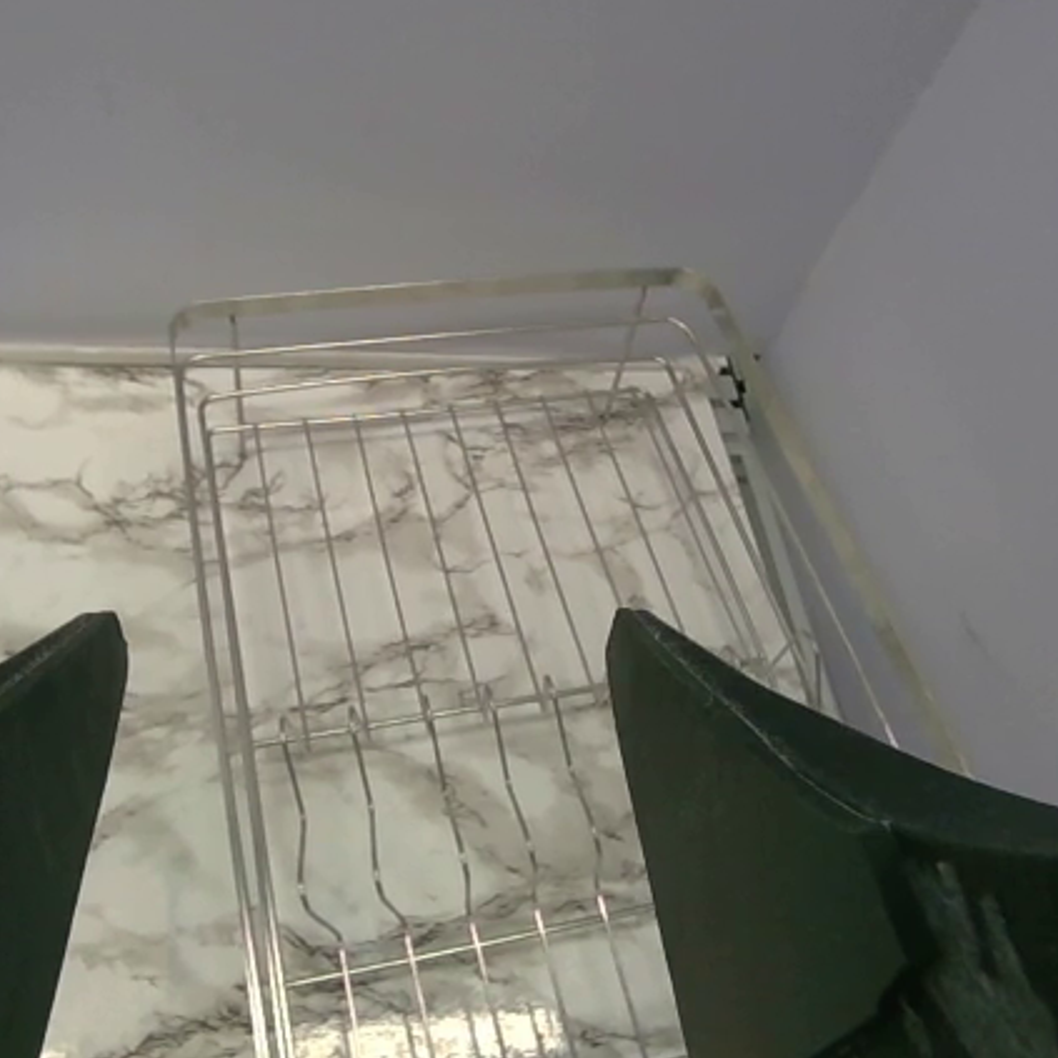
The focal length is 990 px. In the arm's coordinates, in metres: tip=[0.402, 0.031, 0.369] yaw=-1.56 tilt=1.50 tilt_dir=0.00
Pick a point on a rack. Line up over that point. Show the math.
Rack: at (426, 508)
Spot straight below the gripper: (306, 1016)
Offset right in the picture ≈ 0.059 m
Offset up in the picture ≈ 0.272 m
Picture right, in the arm's axes = (cos(yaw), sin(yaw)) = (cos(-1.56), sin(-1.56)) = (0.011, -1.000)
Picture up, in the arm's axes = (-sin(yaw), cos(yaw)) = (1.000, 0.011)
Move = offset right × picture right + offset up × picture up = 0.059 × (0.011, -1.000) + 0.272 × (1.000, 0.011) = (0.273, -0.056) m
New position = tip + move = (0.402, 0.031) + (0.273, -0.056) = (0.675, -0.025) m
Length of the move = √(0.273² + (-0.056)²) = 0.279 m
Lined up to begin with (within 0.02 m)? 0.279 ≥ 0.02, so no
